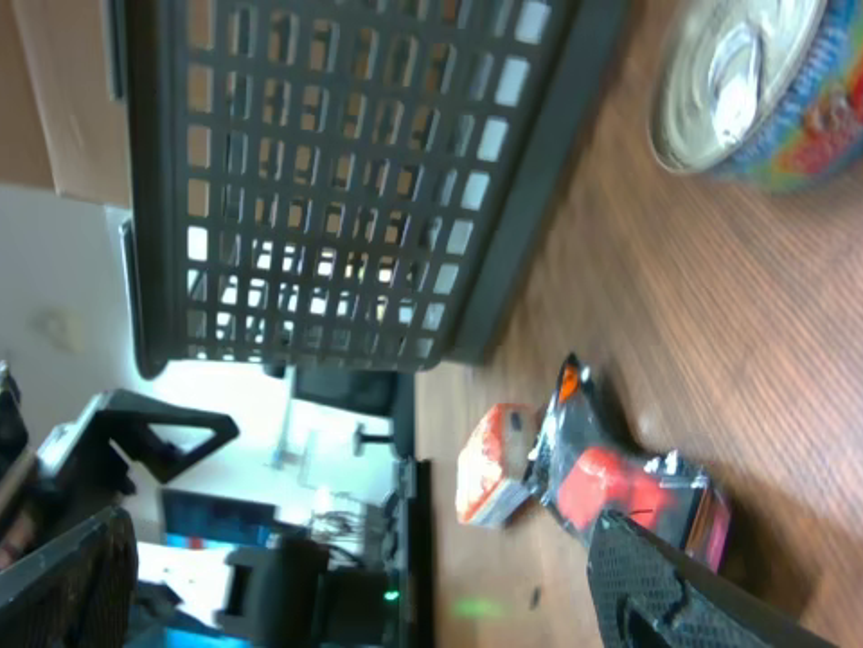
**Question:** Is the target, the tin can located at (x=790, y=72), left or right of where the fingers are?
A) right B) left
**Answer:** A) right

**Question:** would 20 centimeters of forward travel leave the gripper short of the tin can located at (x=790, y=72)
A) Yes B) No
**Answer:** B) No

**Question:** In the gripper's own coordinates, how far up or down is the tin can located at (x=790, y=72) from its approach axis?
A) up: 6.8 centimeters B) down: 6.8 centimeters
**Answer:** A) up: 6.8 centimeters

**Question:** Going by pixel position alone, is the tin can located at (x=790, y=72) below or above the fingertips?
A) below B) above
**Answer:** B) above

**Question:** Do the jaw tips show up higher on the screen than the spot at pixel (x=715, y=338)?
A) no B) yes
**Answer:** A) no

